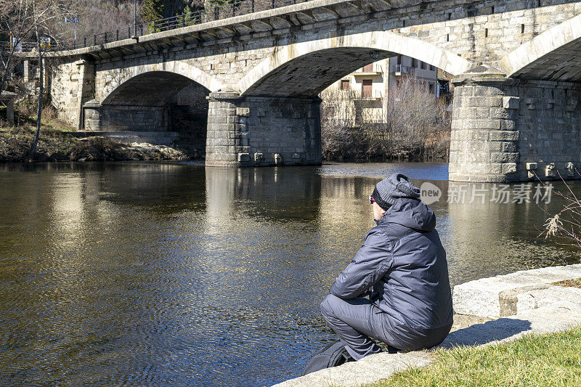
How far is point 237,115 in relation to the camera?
2766 cm

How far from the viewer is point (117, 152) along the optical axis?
34438 millimetres

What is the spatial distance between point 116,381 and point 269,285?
9.18 feet

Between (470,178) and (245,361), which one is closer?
(245,361)

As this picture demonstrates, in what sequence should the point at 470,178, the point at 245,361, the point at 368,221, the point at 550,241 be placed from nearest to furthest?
the point at 245,361, the point at 550,241, the point at 368,221, the point at 470,178

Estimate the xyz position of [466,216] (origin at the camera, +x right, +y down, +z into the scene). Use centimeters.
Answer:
(343, 44, 1255)

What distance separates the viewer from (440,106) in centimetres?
4441

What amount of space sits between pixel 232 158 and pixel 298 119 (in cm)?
420

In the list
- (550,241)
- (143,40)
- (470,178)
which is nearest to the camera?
(550,241)

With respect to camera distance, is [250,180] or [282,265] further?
[250,180]

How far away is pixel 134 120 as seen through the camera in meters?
39.5

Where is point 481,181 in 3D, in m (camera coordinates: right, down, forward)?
(5.50, -0.36, 18.58)

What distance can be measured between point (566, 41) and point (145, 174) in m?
14.6

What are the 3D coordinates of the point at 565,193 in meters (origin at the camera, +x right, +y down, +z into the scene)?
(7.26, 0.00, 17.02)

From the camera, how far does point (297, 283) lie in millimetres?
6973

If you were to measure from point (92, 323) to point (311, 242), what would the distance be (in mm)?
4501

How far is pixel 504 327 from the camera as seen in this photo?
14.3 ft

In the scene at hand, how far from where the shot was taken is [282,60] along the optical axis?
24938 mm

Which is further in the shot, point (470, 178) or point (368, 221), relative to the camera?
point (470, 178)

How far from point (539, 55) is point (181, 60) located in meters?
17.8

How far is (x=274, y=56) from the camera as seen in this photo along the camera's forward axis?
25359 mm

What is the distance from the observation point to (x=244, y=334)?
207 inches

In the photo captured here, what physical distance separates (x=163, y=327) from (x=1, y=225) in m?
6.46
